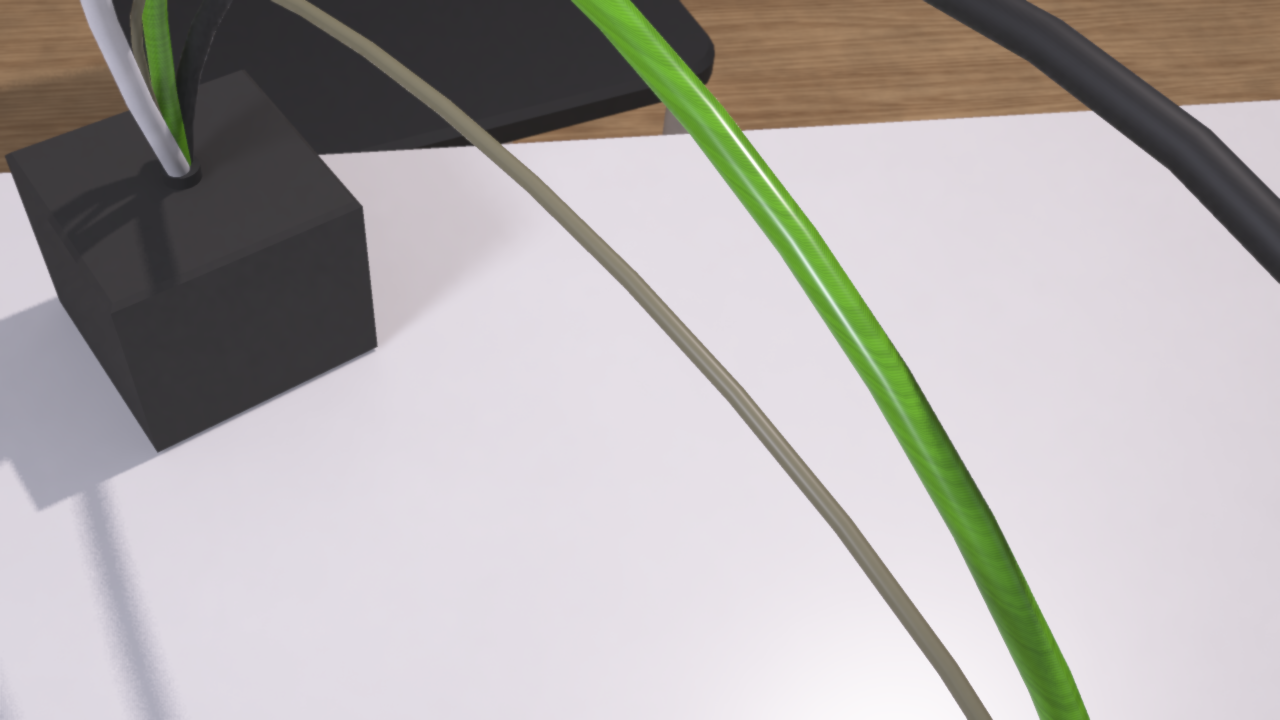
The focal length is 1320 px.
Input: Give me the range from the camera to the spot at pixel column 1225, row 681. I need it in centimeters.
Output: 45.1 cm
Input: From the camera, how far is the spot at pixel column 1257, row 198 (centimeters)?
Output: 17.7 cm
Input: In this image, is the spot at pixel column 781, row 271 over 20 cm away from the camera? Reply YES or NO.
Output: YES
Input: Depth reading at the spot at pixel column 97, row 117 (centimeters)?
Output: 161.4 cm
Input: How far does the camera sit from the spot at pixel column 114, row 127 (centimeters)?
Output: 46.4 cm
